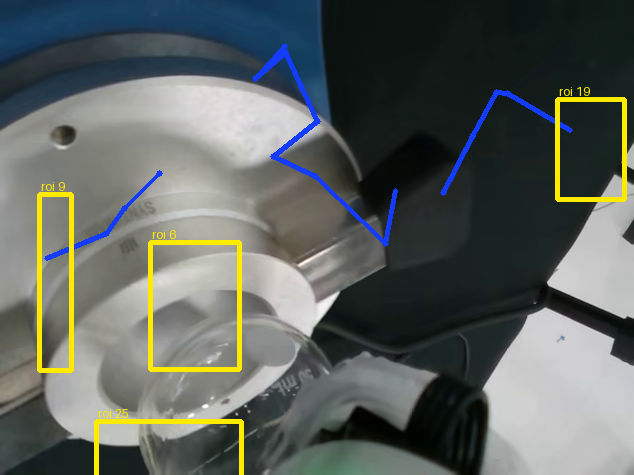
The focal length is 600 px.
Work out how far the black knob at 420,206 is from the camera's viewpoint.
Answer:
182 millimeters.
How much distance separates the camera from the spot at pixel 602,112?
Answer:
398 millimeters.
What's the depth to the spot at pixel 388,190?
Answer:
180 millimeters.
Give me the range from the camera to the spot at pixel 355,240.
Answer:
183 millimeters.
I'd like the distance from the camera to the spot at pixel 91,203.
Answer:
156 millimeters.
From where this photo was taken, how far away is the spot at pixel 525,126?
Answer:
370 millimeters.
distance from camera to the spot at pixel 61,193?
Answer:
151 millimeters.
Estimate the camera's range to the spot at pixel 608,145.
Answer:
429 millimeters.
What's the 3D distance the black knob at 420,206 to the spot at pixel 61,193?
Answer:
100 millimeters.
